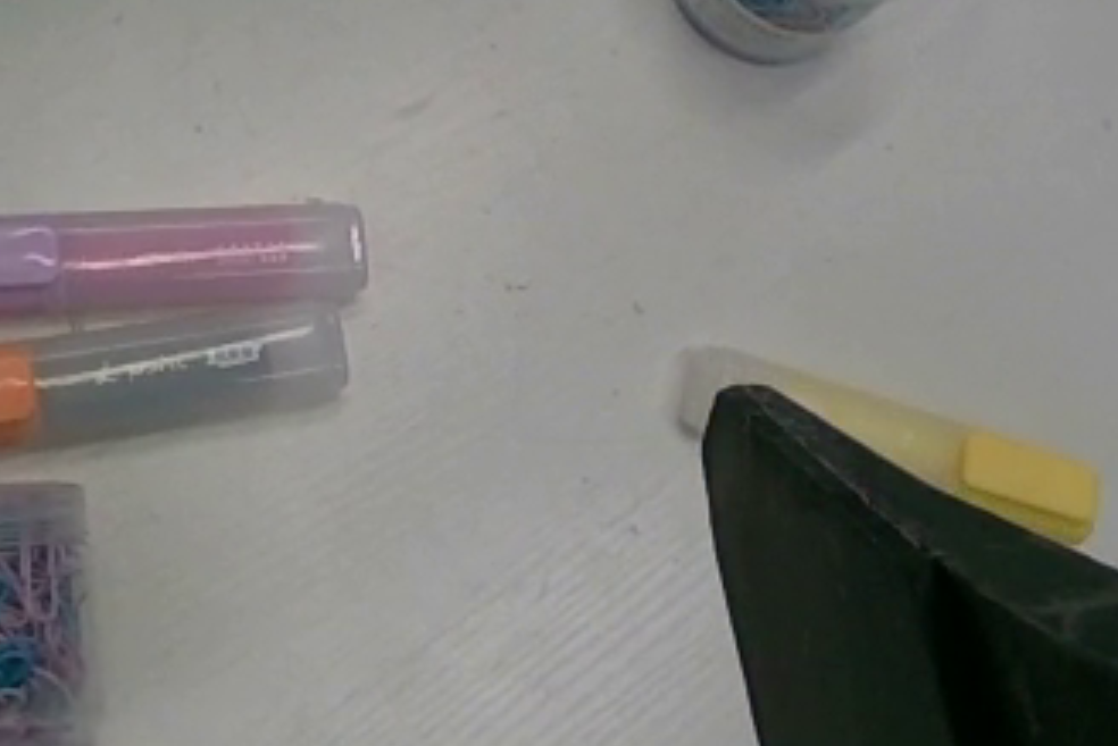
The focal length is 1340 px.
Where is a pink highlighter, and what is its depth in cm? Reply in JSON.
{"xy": [267, 250], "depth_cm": 31.9}
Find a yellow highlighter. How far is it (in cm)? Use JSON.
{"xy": [1010, 478], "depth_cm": 34.8}
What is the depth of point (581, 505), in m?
0.337
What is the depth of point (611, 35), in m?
0.371
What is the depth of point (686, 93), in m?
0.372
